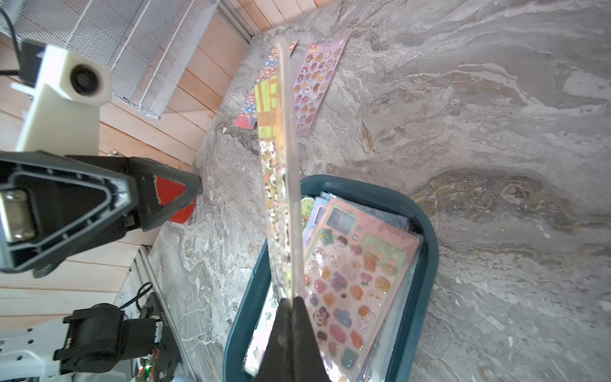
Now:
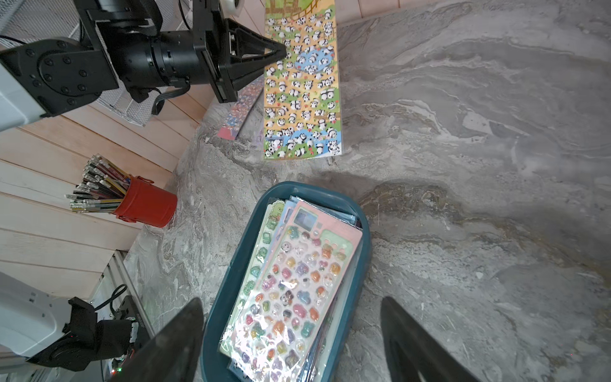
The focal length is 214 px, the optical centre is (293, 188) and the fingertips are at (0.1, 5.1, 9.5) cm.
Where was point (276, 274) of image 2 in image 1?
[307, 285]
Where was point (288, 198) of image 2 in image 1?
[319, 195]
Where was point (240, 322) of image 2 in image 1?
[267, 340]
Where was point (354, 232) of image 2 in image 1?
[407, 238]
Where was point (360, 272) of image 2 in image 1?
[420, 293]
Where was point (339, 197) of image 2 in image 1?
[386, 194]
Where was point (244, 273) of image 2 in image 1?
[269, 283]
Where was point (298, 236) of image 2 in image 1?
[332, 241]
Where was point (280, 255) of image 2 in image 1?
[312, 263]
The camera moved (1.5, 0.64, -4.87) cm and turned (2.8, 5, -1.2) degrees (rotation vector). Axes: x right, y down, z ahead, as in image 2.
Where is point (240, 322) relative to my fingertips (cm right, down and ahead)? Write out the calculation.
Match in image 1: (267, 340)
Lens distortion: small
Corrected for the turn = (267, 340) rotated by (-2.8, -5, 1.2) degrees = (243, 358)
Disparity in y = 358 - 322 = 36 px
Pixels from centre = 358 - 188 = 170 px
Depth = (focal length · move down - pixels from centre · move ahead) / disparity = (214 · 0.64 - 170 · (-4.87)) / 36 = (136.96 - (-827.9)) / 36 = 964.86 / 36 = 26.8 cm
Right of the camera ≈ -6.6 cm
Down from the camera ≈ 15.7 cm
From the fingertips = (right, down, depth) - fingertips = (-6.6, 15.7, 26.8) - (0.1, 5.1, 9.5) = (-6.7, 10.6, 17.3) cm
Would closing now pinch that exact spot? no
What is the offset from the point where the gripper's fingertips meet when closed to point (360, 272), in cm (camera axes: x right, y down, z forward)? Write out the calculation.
Match in image 1: (420, 293)
Lens distortion: small
Corrected for the turn = (420, 293) rotated by (-2.8, -5, 1.2) degrees = (396, 303)
Disparity in x = 396 - 360 = 36 px
Pixels from centre = 396 - 293 = 103 px
Depth = (focal length · move right - pixels from centre · move ahead) / disparity = (214 · 1.5 - 103 · (-4.87)) / 36 = (321 - (-501.61)) / 36 = 822.61 / 36 = 22.9 cm
Right of the camera ≈ 7.3 cm
Down from the camera ≈ 8.5 cm
From the fingertips = (right, down, depth) - fingertips = (7.3, 8.5, 22.9) - (0.1, 5.1, 9.5) = (7.2, 3.4, 13.4) cm
Would closing now pinch that exact spot? no
